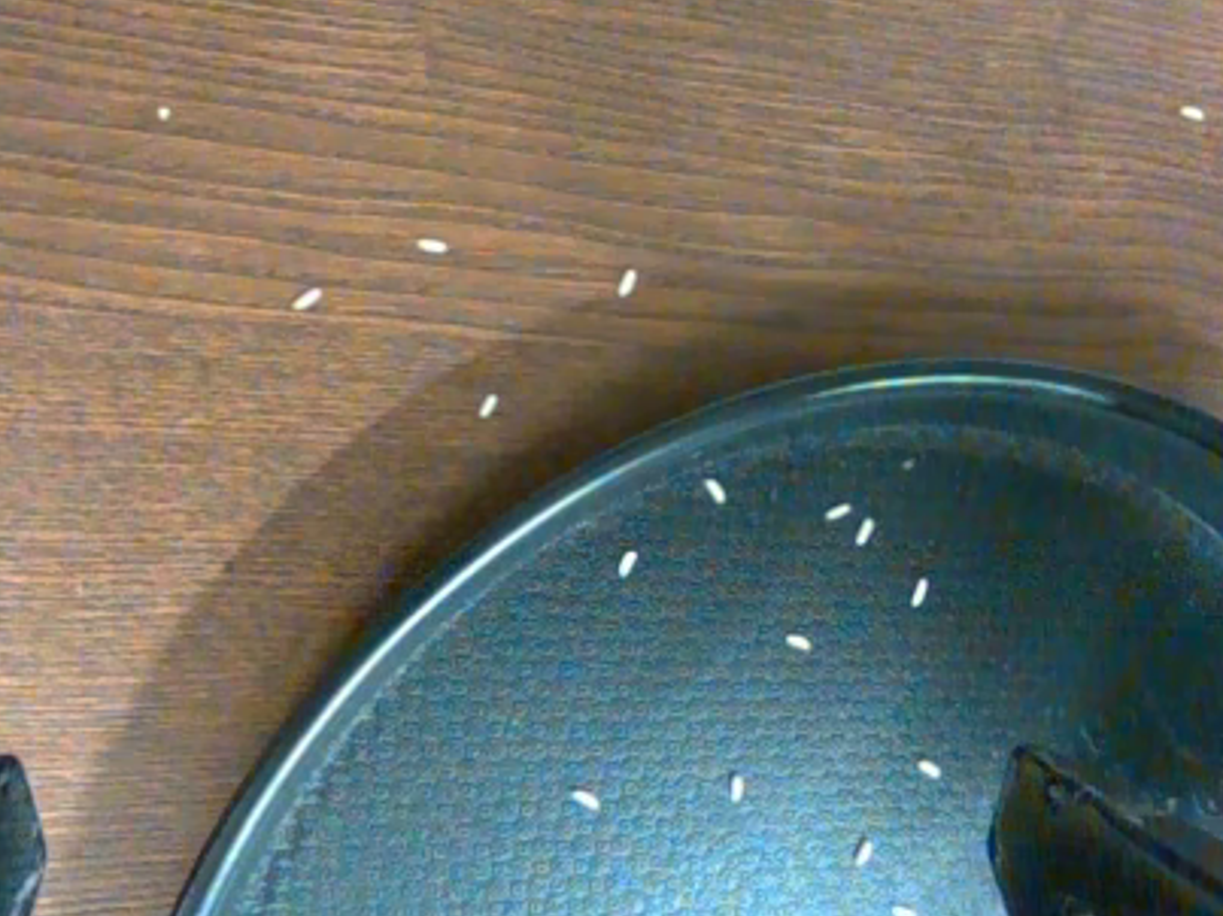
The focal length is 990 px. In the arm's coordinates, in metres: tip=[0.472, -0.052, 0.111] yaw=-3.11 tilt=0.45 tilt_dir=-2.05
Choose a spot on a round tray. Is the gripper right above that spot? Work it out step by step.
Round tray: pixel (626, 787)
Where the gripper would land: (391, 577)
Gap right in the picture ~ 0.053 m
Gap up in the picture ~ -0.050 m
Picture right, in the arm's axes = (cos(yaw), sin(yaw)) = (cos(-3.11), sin(-3.11)) = (-1.000, -0.032)
Picture up, in the arm's axes = (-sin(yaw), cos(yaw)) = (0.032, -1.000)
Move = gap right * picture right + gap up * picture up = 0.053 * (-1.000, -0.032) + (-0.050) * (0.032, -1.000) = (-0.055, 0.048) m
Target = tip + move = (0.472, -0.052) + (-0.055, 0.048) = (0.417, -0.004) m
Length of the move = sqrt((-0.055)**2 + 0.048**2) = 0.073 m
Lined up (within 0.02 m)? 0.073 >= 0.02, so no
